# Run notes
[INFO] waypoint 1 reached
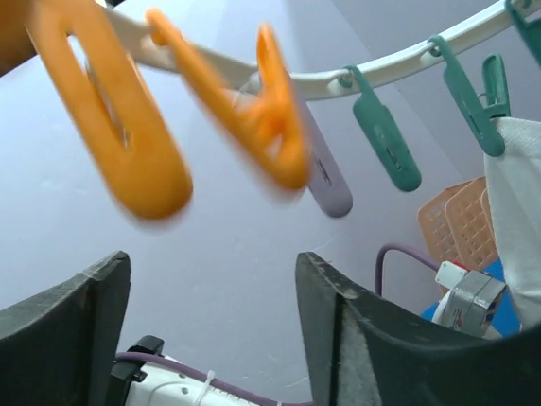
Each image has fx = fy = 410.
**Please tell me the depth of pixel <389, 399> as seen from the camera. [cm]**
6.5

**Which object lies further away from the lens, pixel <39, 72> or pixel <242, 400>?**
pixel <39, 72>

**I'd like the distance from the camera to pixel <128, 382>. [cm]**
33.5

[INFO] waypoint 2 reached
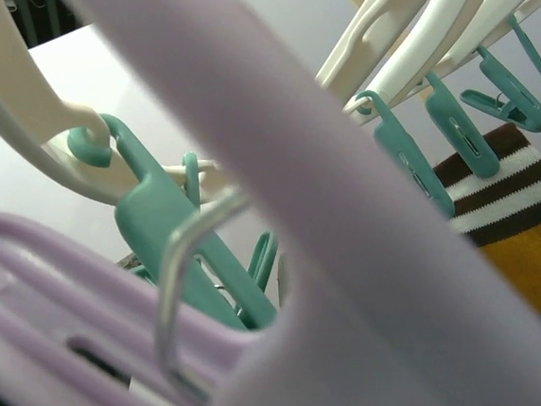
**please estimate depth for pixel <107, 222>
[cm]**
72.0

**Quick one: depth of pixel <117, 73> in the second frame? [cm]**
80.6

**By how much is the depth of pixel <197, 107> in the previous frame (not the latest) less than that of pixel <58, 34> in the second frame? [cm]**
182.3

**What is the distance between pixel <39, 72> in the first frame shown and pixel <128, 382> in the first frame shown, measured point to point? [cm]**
68.0

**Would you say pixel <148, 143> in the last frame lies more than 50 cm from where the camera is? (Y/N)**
Y

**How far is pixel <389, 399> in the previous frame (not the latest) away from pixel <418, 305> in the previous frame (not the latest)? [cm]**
78.3

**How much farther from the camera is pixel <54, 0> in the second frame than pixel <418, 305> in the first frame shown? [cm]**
160.3

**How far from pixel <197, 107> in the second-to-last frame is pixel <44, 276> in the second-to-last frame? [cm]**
43.0

